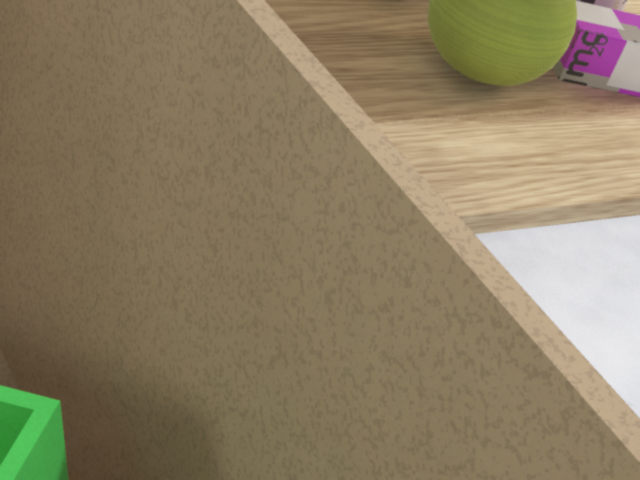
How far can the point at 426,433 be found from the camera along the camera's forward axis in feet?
0.653

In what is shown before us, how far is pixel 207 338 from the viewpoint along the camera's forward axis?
0.261 m

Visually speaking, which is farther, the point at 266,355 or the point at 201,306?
the point at 201,306

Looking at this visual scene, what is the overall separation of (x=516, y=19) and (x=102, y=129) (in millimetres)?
309

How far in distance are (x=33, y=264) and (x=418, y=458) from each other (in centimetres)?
17.6

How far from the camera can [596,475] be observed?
16.8 centimetres

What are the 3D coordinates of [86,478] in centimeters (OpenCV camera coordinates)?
(-6.3, 6.4, 32.9)

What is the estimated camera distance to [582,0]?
0.669 meters

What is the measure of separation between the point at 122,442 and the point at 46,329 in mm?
53

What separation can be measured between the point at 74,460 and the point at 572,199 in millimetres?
281

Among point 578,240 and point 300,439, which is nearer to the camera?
point 300,439

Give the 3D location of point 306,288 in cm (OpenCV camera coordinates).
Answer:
(-0.2, 0.9, 22.5)

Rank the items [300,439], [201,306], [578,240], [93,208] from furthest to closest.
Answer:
[578,240]
[93,208]
[201,306]
[300,439]

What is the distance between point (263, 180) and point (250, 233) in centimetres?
1.2

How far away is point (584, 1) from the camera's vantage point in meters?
0.669

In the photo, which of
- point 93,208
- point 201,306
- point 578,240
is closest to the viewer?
point 201,306

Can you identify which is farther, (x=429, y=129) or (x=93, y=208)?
(x=429, y=129)

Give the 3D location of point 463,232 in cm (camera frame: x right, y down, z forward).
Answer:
(2.3, -0.1, 19.3)

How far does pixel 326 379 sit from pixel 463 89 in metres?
0.388

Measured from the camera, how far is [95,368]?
31.5cm

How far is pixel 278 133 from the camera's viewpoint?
228 millimetres

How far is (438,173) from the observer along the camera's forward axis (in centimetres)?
52.3

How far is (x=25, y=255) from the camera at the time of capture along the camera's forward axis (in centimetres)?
35.0
